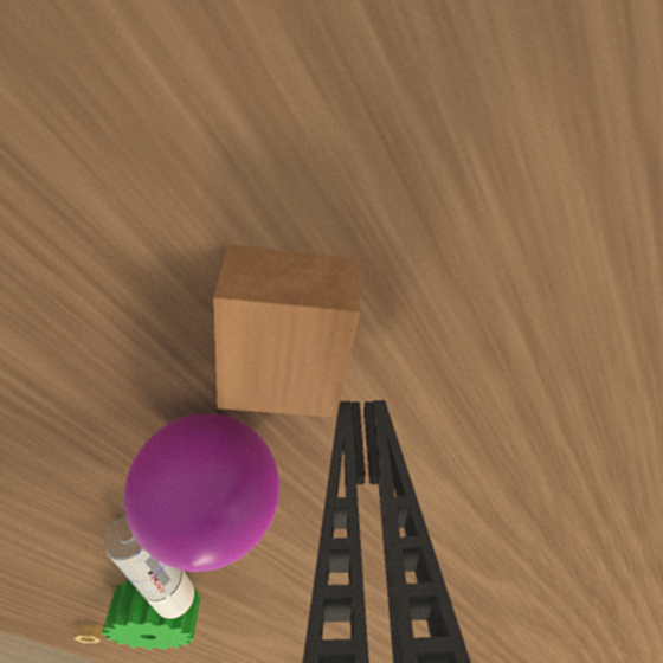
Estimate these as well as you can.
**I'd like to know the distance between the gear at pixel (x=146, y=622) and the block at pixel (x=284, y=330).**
About 198 millimeters

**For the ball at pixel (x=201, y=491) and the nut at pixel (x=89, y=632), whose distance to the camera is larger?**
The nut

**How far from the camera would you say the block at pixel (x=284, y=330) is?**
About 106 millimeters

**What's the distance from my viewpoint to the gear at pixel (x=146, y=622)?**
About 231 millimeters

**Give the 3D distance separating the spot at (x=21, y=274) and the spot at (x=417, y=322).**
About 96 millimeters

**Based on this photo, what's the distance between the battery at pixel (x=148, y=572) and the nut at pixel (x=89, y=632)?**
About 134 millimeters

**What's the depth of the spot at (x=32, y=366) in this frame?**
About 140 millimeters

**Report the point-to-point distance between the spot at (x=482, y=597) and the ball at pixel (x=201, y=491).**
About 205 millimeters

